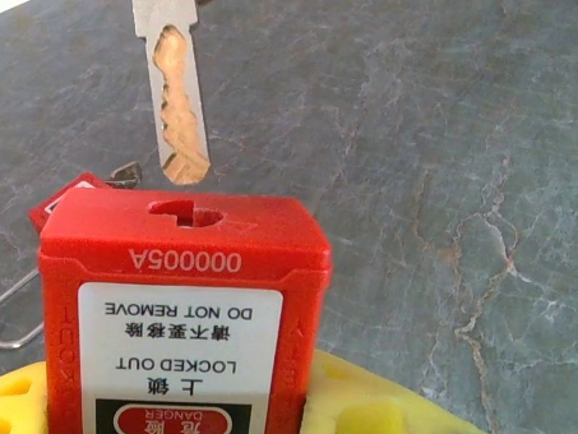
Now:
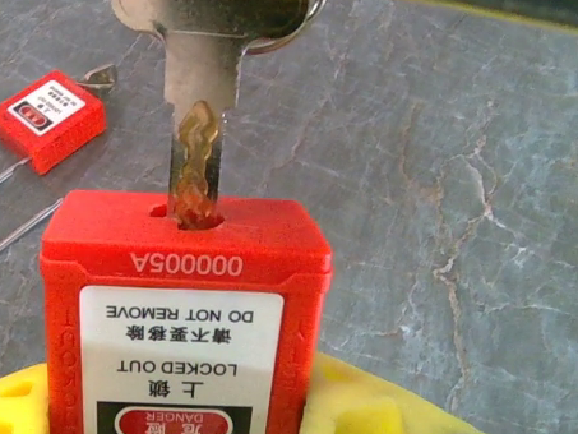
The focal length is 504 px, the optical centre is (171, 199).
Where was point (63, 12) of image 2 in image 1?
[98, 123]
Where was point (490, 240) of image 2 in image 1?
[515, 296]
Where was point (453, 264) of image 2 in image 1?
[476, 323]
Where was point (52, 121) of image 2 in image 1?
hidden
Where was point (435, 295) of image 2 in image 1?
[458, 355]
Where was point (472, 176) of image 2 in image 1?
[491, 233]
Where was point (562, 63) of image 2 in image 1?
out of view
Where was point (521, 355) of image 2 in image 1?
[560, 415]
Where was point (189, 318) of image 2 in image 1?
moved
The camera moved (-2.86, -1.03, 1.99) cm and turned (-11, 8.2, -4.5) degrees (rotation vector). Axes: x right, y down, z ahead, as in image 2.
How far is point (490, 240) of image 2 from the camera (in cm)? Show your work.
Match in image 1: (515, 296)
Lens distortion: small
Without the rotation = (515, 296) rotated by (11, -8.2, 4.5) degrees = (408, 216)
Shift in x = 408 - 490 = -82 px
Pixels from centre = 408 - 171 = 237 px
Depth = (focal length · move right - pixels from centre · move ahead) / shift = (504 · (-2.86) - 237 · 1.99) / (-82) = (-1441.44 - 471.63) / (-82) = -1913.07 / (-82) = 23.3 cm
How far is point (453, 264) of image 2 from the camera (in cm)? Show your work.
Match in image 1: (476, 323)
Lens distortion: small
Without the rotation = (476, 323) rotated by (11, -8.2, 4.5) degrees = (372, 237)
Shift in x = 372 - 453 = -81 px
Pixels from centre = 372 - 171 = 201 px
Depth = (focal length · move right - pixels from centre · move ahead) / shift = (504 · (-2.86) - 201 · 1.99) / (-81) = (-1441.44 - 399.99) / (-81) = -1841.43 / (-81) = 22.7 cm
